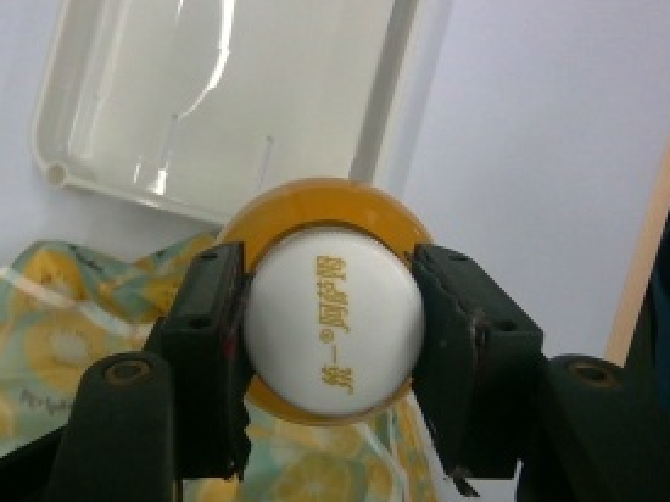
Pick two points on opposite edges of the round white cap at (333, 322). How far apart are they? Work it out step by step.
Actual size ~ 3.4 cm
Opposite edges: (333, 227), (333, 415)
Size in pixels = 415 - 227 = 188 px
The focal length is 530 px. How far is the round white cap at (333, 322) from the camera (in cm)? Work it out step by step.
Depth = focal length * actual size / size in pixels = 530 * 3.4 / 188 = 9.6 cm
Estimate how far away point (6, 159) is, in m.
0.355
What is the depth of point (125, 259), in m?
0.347
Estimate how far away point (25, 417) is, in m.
0.264
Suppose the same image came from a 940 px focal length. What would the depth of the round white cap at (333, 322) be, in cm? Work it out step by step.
Depth = focal length * actual size / size in pixels = 940 * 3.4 / 188 = 17.0 cm
